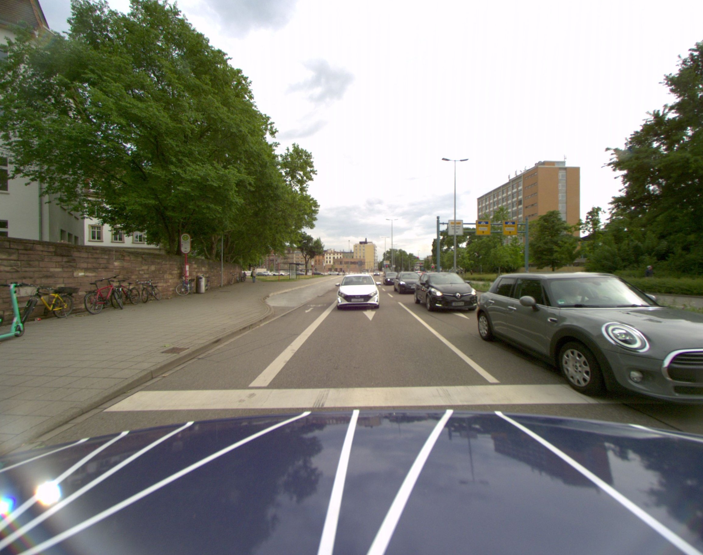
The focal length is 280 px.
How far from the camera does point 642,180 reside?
20.8 metres

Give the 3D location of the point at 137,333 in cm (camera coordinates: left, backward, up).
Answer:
(542, -715, -141)

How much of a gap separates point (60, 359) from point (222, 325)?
3592mm

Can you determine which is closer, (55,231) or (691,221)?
(55,231)

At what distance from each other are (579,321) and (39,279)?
12633mm

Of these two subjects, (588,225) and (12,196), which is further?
(588,225)

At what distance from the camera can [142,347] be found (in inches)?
232

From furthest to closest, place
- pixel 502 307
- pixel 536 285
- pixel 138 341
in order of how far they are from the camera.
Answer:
pixel 138 341
pixel 502 307
pixel 536 285

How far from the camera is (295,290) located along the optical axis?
2444cm

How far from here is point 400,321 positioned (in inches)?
350

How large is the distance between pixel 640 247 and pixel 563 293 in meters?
38.3

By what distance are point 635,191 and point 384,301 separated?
25.5 meters

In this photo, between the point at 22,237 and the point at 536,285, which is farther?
the point at 22,237

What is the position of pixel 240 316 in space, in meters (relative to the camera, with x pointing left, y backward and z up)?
(3.97, -10.00, -1.37)

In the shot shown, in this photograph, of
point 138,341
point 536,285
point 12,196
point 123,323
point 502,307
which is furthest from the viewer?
point 12,196

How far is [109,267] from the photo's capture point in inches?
418

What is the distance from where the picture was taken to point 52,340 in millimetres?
6446

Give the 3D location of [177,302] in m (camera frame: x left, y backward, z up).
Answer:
(8.30, -13.38, -1.20)

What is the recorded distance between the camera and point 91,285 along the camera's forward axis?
9847 mm

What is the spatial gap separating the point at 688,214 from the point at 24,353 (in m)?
36.4

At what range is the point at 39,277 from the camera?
802 cm

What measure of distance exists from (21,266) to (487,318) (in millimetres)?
11752

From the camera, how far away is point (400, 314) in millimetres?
10260
